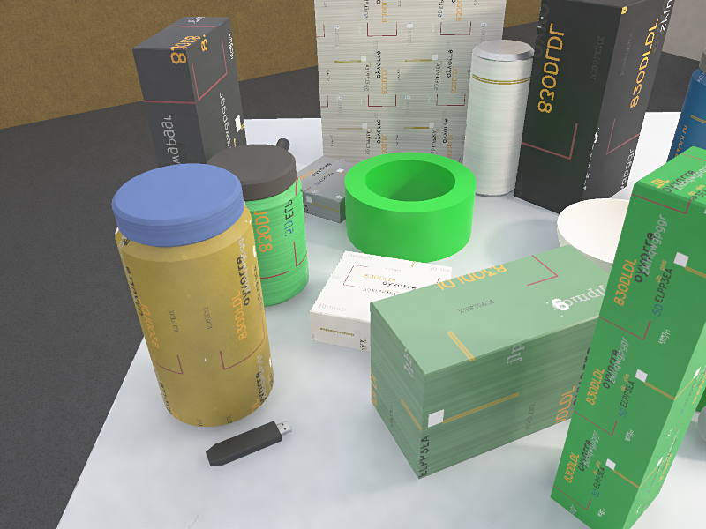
Input: How big is the depth gap between the point at (444, 127) and the plug located at (247, 443), in cm?
Output: approximately 25.9cm
Input: How big is the depth gap between the can located at (497, 114) and the point at (312, 490), in cm?
Output: approximately 20.6cm
Input: How big is the depth gap between the point at (619, 191) and the point at (182, 185), in cm?
Output: approximately 27.6cm
Input: How big is the depth gap between the point at (597, 65) and the point at (483, 316), in cm?
Output: approximately 15.3cm
Input: What's the spatial distance between the box located at (484, 355) and the plug located at (247, 443), in cm?
Output: approximately 14.4cm
